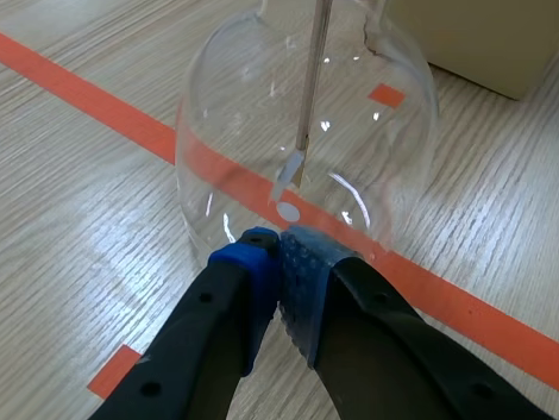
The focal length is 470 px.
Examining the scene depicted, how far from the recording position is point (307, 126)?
144mm

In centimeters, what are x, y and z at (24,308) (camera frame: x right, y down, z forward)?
(-10.0, 3.9, 17.3)

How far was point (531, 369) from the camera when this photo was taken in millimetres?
183

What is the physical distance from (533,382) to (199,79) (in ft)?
0.54

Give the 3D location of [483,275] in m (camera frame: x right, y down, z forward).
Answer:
(0.089, 0.029, 0.209)

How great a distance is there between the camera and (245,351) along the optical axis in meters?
0.11

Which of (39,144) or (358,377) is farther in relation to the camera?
(39,144)

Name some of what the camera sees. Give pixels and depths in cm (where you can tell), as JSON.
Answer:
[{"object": "cardboard box", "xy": [502, 6], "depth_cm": 26.5}, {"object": "metal rod", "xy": [312, 67], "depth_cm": 13.1}, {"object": "clear glass flask", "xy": [239, 112]}]

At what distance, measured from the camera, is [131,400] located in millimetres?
63

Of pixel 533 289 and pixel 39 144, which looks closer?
pixel 533 289

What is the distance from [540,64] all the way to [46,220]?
273 mm

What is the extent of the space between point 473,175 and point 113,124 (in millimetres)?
191

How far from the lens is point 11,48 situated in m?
0.28

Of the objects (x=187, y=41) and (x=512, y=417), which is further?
(x=187, y=41)

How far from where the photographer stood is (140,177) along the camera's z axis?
22.3 centimetres

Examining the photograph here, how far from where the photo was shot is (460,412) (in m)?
0.06

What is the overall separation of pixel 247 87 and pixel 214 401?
0.09m

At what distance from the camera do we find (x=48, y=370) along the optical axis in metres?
0.16
